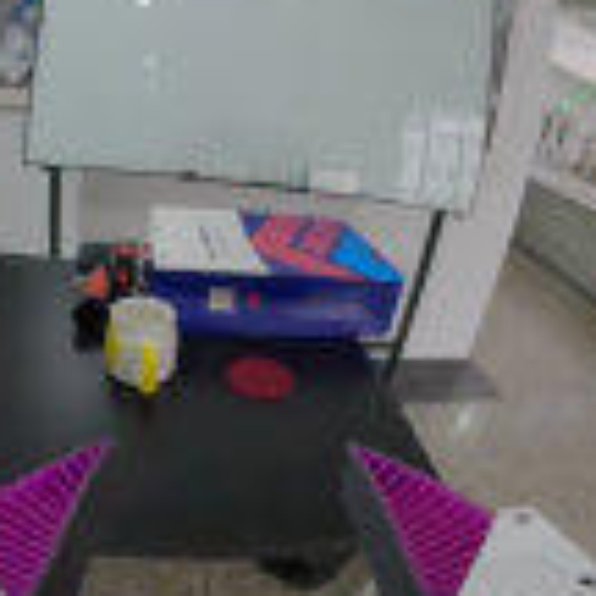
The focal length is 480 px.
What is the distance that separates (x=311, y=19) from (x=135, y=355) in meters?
0.924

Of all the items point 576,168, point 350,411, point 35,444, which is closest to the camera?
point 35,444

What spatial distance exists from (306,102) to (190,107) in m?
0.282

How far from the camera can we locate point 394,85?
1.152m

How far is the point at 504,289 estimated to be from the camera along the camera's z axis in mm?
3593

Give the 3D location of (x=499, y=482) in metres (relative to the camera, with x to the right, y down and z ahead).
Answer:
(0.794, 0.712, 1.647)

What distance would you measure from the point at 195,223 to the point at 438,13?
2.913ft

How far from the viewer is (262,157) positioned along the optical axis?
113.4cm

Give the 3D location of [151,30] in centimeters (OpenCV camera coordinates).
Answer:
(-32.3, -61.9, 95.6)

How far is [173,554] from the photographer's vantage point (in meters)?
0.393

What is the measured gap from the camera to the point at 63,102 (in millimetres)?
963

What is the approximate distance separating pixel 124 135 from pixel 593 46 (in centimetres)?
470.1

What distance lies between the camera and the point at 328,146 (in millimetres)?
1167

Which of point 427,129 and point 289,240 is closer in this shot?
point 289,240

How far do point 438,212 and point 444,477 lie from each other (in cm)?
94.1

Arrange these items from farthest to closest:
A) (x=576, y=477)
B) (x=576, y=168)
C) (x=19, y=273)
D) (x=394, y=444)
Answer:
(x=576, y=168)
(x=576, y=477)
(x=19, y=273)
(x=394, y=444)

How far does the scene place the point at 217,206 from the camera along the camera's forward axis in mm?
1579

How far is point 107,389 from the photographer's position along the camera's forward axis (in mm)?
554

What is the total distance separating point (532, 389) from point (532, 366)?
0.251 metres

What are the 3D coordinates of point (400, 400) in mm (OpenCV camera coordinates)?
(447, 439, 2023)

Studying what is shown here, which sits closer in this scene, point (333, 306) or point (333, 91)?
point (333, 306)

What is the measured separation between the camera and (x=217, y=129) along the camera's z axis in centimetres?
108.4
